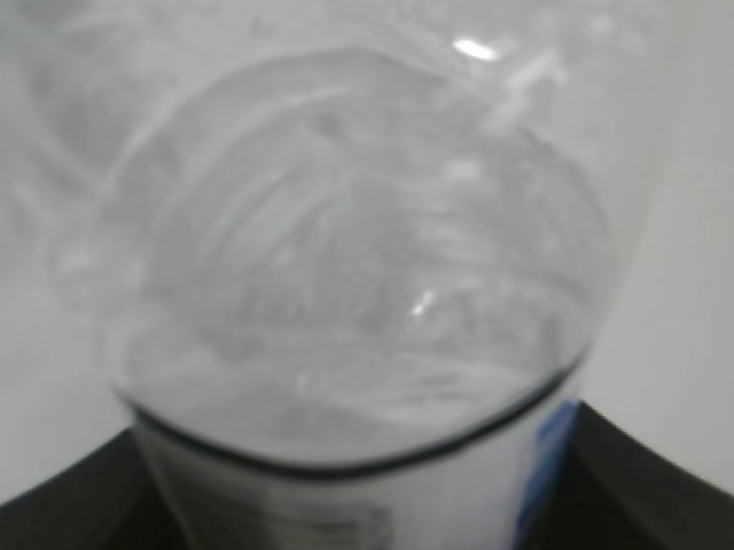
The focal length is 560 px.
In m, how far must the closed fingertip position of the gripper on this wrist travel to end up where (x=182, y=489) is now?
0.048

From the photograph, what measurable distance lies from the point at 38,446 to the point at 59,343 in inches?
1.58

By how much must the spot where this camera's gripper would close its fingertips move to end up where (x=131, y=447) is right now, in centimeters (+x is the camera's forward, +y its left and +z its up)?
(-4.0, 3.3, -0.2)

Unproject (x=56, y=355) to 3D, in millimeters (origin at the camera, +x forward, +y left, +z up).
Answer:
(215, 119, -39)

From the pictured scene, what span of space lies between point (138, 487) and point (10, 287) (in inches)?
7.30

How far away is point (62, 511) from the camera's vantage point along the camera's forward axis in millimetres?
66

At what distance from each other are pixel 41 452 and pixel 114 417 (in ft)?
0.087

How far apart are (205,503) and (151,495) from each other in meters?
0.023

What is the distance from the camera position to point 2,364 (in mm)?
202

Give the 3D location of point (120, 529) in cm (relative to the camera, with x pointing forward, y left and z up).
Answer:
(6.2, 2.7, -3.0)

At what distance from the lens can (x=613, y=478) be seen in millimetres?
73

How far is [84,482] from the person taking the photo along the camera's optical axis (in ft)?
0.238

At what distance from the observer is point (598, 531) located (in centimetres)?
6.8

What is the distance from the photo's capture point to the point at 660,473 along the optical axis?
0.074m

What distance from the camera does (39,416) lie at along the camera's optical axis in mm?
200

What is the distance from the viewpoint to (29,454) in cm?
19.2

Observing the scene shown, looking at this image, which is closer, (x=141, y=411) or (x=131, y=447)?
(x=131, y=447)

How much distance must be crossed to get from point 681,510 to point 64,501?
7.2 cm

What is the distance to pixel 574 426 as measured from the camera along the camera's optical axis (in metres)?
0.088

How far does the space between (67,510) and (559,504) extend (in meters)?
0.065

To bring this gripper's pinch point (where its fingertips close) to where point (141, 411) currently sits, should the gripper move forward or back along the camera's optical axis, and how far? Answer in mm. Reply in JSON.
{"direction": "forward", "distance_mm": 95}

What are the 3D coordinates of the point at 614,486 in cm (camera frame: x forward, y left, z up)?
(7.1, -3.0, -2.9)
